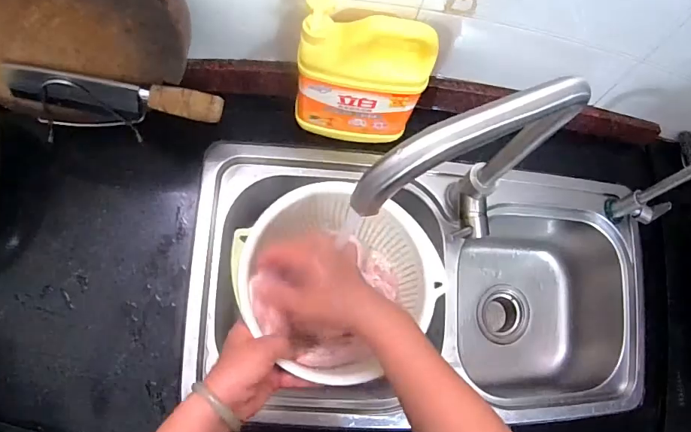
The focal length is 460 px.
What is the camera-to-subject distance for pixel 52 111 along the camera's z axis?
53.2 cm

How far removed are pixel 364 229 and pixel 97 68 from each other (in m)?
0.377

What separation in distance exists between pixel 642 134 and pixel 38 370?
102.2cm

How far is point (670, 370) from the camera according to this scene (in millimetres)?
590

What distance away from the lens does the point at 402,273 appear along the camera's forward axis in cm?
53.1

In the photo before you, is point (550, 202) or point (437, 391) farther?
point (550, 202)

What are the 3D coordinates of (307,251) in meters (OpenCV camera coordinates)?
(-0.036, 0.033, 0.430)

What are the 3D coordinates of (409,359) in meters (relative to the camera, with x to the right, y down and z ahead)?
(0.054, 0.119, 0.371)

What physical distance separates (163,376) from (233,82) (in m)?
0.403

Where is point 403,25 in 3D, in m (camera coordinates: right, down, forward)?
(0.062, -0.195, 0.442)

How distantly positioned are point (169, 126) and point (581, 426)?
74.2cm

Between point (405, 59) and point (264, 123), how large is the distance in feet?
0.796

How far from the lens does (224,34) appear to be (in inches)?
21.35

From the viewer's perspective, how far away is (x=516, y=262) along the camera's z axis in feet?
2.667

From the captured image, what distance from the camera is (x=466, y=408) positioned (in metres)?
0.348

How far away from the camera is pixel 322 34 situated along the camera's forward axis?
1.499 feet

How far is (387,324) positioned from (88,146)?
0.489m

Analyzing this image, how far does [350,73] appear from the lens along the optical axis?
18.99 inches

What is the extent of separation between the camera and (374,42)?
45.2cm
